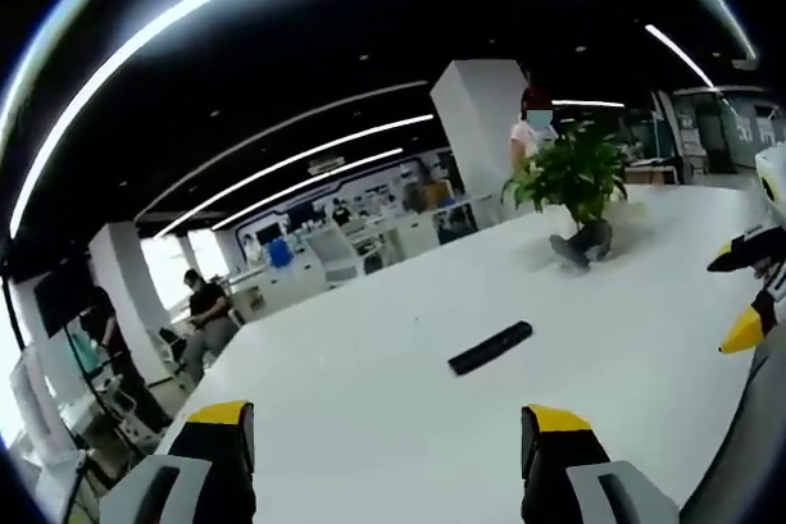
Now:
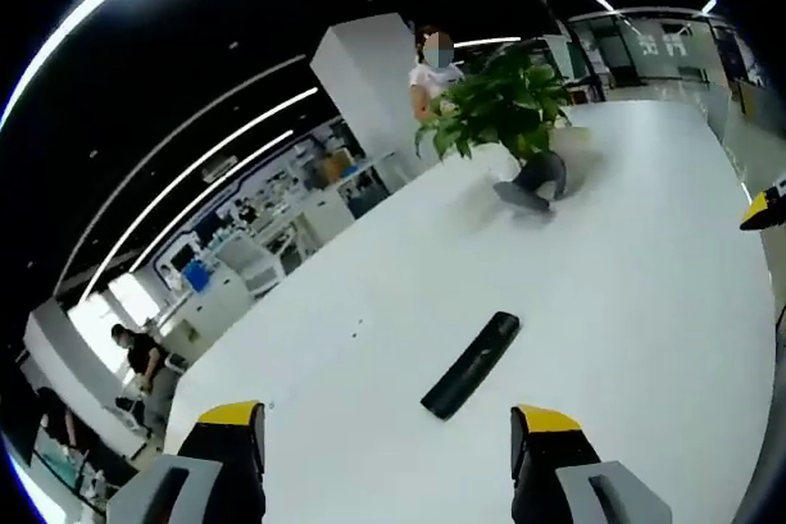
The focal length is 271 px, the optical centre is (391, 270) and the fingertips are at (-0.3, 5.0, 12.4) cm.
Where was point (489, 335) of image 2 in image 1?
[510, 332]
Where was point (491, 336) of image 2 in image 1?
[511, 333]
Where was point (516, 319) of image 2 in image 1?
[530, 328]
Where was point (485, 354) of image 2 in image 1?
[503, 343]
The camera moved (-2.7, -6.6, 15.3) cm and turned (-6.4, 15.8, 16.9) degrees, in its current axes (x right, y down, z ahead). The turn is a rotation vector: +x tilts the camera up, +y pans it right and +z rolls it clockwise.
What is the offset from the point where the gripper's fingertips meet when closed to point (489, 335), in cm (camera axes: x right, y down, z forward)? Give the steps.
Same point in image 1: (510, 332)
Lens distortion: small
Corrected for the turn = (510, 332) rotated by (6.4, -15.8, -16.9) degrees = (436, 274)
Shift in y = 274 - 335 = -61 px
Pixels from centre = 274 - 270 = 4 px
Depth = (focal length × move down - pixels from centre × move ahead) / shift = (271 × (-6.6) - 4 × 15.3) / (-61) = (-1788.6 - 61.2) / (-61) = -1849.8 / (-61) = 30.3 cm
Right of the camera ≈ 11.7 cm
Down from the camera ≈ 7.7 cm
Offset = (right, down, depth) - fingertips = (11.7, 7.7, 30.3) - (-0.3, 5.0, 12.4) = (12.0, 2.7, 17.9) cm
Between the fingers? no
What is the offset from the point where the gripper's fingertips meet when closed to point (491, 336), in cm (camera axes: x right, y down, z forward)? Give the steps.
Same point in image 1: (511, 333)
Lens distortion: small
Corrected for the turn = (511, 333) rotated by (6.4, -15.8, -16.9) degrees = (437, 275)
Shift in y = 275 - 336 = -61 px
Pixels from centre = 275 - 270 = 5 px
Depth = (focal length × move down - pixels from centre × move ahead) / shift = (271 × (-6.6) - 5 × 15.3) / (-61) = (-1788.6 - 76.5) / (-61) = -1865.1 / (-61) = 30.6 cm
Right of the camera ≈ 12.2 cm
Down from the camera ≈ 8.0 cm
Offset = (right, down, depth) - fingertips = (12.2, 8.0, 30.6) - (-0.3, 5.0, 12.4) = (12.5, 3.0, 18.2) cm
Between the fingers? no
